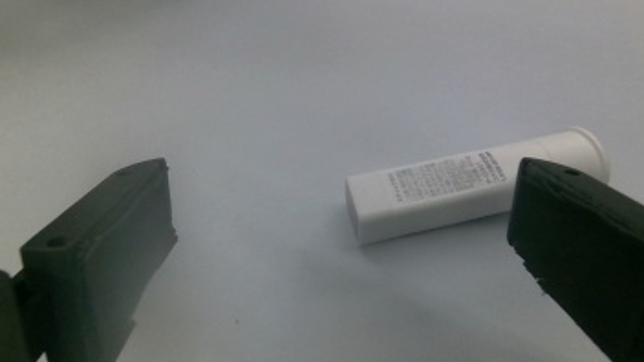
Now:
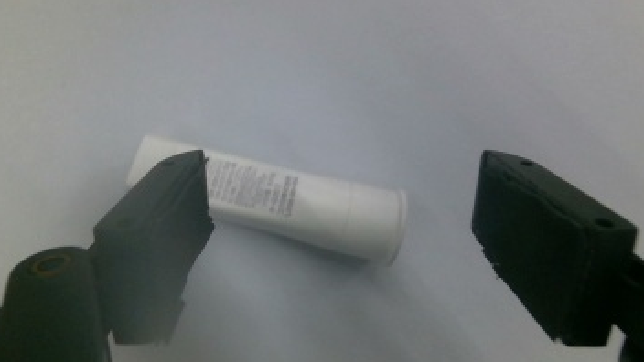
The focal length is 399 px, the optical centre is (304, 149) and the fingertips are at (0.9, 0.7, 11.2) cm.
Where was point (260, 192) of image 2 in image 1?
[469, 174]
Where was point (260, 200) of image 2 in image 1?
[474, 178]
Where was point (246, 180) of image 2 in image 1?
[450, 170]
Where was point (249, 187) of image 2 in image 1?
[458, 174]
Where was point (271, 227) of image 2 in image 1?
[494, 200]
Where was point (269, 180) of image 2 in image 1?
[468, 162]
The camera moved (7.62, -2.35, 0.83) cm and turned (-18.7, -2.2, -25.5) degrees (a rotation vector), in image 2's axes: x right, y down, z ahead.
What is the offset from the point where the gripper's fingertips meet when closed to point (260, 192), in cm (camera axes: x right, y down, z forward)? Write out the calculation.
In image 1: (469, 174)
Lens distortion: small
Corrected for the turn = (469, 174) rotated by (18.7, 2.2, 25.5) degrees = (489, 120)
Parallax in x = 489 − 260 = 229 px
Pixels from centre = 489 − 304 = 185 px
Depth = (focal length × move right − pixels from centre × move ahead) ÷ parallax = (399 × 7.62 − 185 × 0.83) ÷ 229 = (3040.38 − 153.55) ÷ 229 = 2886.83 ÷ 229 = 12.6 cm
Right of the camera = (x − centre x) × depth ÷ focal length = (260 − 304) × 12.6 ÷ 399 = -1.4 cm
Down from the camera = (y − centre y) × depth ÷ focal length = (192 − 149) × 12.6 ÷ 399 = 1.4 cm
From the fingertips = (right, down, depth) − fingertips = (-1.4, 1.4, 12.6) − (0.9, 0.7, 11.2) = (-2.3, 0.7, 1.4) cm
Between the fingers? maybe
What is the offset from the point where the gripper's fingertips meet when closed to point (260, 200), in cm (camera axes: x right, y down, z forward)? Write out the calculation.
In image 1: (474, 178)
Lens distortion: small
Corrected for the turn = (474, 178) rotated by (18.7, 2.2, 25.5) degrees = (491, 126)
Parallax in x = 491 − 260 = 231 px
Pixels from centre = 491 − 304 = 187 px
Depth = (focal length × move right − pixels from centre × move ahead) ÷ parallax = (399 × 7.62 − 187 × 0.83) ÷ 231 = (3040.38 − 155.21) ÷ 231 = 2885.17 ÷ 231 = 12.5 cm
Right of the camera = (x − centre x) × depth ÷ focal length = (260 − 304) × 12.5 ÷ 399 = -1.4 cm
Down from the camera = (y − centre y) × depth ÷ focal length = (200 − 149) × 12.5 ÷ 399 = 1.6 cm
From the fingertips = (right, down, depth) − fingertips = (-1.4, 1.6, 12.5) − (0.9, 0.7, 11.2) = (-2.3, 0.9, 1.3) cm
Between the fingers? maybe
